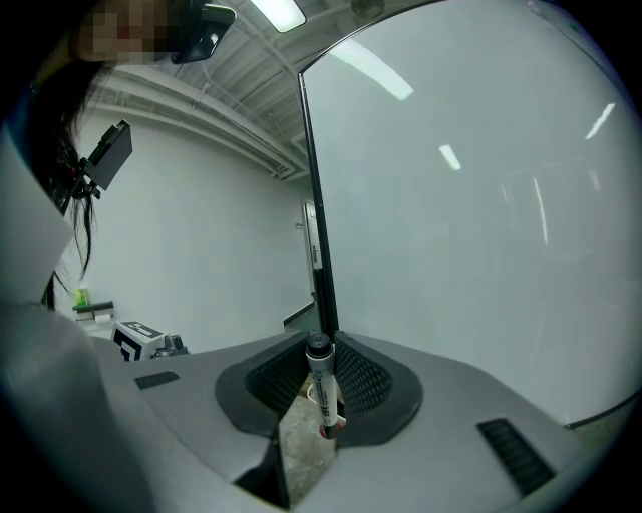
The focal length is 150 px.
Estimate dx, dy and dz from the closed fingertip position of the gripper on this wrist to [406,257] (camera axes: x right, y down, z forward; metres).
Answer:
(0.120, -0.053, 0.079)

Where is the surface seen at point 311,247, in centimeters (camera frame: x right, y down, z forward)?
(-17.7, -17.1, 283.8)

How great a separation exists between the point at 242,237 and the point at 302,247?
1166 millimetres

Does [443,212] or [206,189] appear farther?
[206,189]

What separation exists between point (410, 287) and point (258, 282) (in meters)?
1.758

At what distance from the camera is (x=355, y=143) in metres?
0.214

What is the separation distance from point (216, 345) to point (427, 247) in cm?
167.0

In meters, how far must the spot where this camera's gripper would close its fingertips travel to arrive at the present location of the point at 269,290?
1.876

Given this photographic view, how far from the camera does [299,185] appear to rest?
9.029 ft

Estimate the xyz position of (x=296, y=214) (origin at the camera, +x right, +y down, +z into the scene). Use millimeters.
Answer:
(-424, -732, 2568)

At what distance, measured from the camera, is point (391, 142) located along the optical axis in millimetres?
178

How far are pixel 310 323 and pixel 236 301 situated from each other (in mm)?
1034

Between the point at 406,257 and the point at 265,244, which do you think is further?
the point at 265,244

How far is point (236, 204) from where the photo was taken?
1.543m

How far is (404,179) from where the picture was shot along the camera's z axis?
17.6 cm

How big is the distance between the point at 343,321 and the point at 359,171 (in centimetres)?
25.5

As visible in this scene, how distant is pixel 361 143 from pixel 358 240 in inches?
6.28

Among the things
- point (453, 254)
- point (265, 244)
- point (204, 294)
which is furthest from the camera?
point (265, 244)

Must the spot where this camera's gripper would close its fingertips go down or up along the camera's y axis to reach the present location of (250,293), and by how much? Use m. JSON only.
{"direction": "down", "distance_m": 0.347}

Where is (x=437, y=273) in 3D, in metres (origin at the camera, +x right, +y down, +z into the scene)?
(0.144, 0.020, 0.161)

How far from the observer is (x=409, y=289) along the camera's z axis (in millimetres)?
186

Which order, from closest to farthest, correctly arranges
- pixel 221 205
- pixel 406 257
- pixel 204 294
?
pixel 406 257
pixel 204 294
pixel 221 205

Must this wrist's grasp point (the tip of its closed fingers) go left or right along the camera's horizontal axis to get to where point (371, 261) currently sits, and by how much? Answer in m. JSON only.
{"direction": "right", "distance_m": 0.082}

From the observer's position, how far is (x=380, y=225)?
20.6 centimetres

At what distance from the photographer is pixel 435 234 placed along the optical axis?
15.9cm

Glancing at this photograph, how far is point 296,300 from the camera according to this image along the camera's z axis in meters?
2.267
